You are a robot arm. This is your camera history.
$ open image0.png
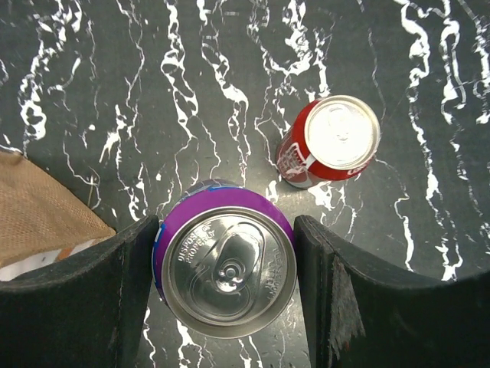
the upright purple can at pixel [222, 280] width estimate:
6.1 centimetres
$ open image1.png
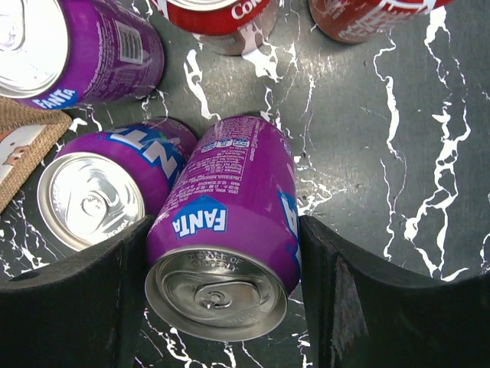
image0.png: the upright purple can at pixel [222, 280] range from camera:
11.9 centimetres
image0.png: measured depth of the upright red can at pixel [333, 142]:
21.2 centimetres
